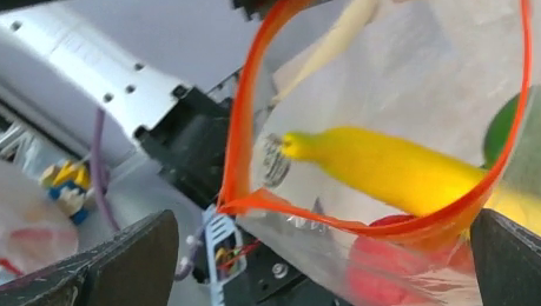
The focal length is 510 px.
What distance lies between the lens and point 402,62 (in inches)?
21.29

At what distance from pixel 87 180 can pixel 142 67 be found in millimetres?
380

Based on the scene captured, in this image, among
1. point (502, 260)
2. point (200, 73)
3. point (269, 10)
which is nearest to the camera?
point (502, 260)

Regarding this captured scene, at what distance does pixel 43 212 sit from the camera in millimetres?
708

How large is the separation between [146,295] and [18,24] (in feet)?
1.337

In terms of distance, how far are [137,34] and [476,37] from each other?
1.482 feet

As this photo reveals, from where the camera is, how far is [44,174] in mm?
893

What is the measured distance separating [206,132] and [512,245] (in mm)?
333

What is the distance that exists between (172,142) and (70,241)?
1.238ft

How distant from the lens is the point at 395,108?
503 mm

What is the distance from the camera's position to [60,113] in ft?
2.481

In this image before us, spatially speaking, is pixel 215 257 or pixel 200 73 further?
pixel 200 73

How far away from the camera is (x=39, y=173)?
91.9cm

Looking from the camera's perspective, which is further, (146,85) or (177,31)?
(177,31)

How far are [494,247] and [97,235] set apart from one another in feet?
2.152

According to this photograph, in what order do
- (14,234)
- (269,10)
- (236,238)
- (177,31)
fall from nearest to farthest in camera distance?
(269,10)
(236,238)
(14,234)
(177,31)

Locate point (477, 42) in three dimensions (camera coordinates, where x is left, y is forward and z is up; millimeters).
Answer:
(-206, 484, 110)

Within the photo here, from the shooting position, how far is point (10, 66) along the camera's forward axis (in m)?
0.701

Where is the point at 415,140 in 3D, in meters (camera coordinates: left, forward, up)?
(-0.134, 0.458, 0.011)

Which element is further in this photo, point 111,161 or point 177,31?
point 111,161

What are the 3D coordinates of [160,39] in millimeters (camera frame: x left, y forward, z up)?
(149, 731, 158)

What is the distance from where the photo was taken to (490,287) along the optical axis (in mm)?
126

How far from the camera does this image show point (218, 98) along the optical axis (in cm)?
76.8
